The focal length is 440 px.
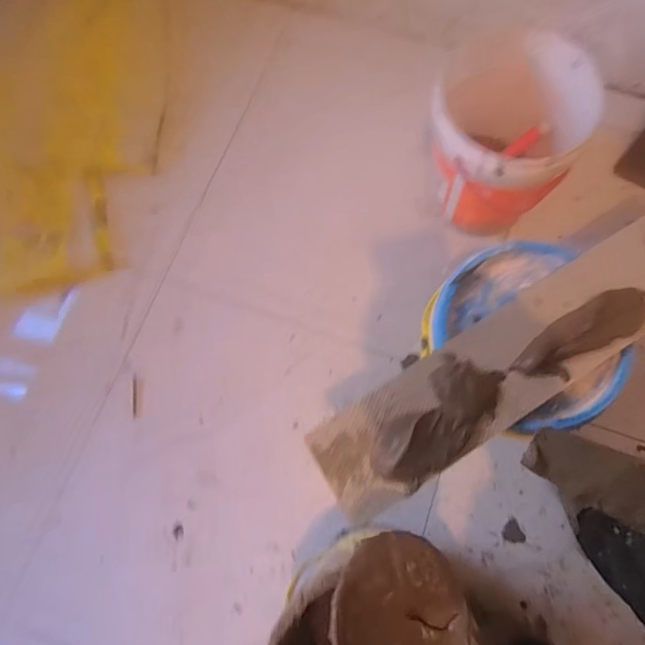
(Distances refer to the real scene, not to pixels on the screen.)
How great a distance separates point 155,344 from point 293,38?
2.984 ft

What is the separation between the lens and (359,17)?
3.760 ft

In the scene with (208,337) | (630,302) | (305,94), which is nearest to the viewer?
(630,302)

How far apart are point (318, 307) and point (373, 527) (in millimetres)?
491

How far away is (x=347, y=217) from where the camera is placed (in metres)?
1.11

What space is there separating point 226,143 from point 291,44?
347mm

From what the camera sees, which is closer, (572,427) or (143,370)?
(572,427)

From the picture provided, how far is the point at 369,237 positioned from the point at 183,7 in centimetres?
86.4

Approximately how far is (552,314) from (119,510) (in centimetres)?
95.2

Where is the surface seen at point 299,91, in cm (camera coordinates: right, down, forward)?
(-6.2, -66.1, 123.2)

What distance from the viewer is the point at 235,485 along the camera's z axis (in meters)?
1.01

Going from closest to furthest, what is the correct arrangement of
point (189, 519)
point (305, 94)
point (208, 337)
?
point (189, 519) < point (208, 337) < point (305, 94)

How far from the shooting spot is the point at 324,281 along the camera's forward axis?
1078 mm

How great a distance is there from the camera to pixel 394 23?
113.0cm

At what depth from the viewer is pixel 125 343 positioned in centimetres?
106.7

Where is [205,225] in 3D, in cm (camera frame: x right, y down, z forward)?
(-29.7, -25.3, 115.1)

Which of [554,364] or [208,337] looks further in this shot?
[208,337]

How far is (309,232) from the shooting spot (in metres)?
1.13

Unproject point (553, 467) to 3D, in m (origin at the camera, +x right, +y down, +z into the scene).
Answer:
(0.249, 0.154, 0.464)

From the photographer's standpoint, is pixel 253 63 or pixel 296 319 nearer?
pixel 296 319

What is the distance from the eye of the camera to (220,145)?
1177 millimetres

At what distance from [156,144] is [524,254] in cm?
95.2

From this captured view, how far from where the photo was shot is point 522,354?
0.63m
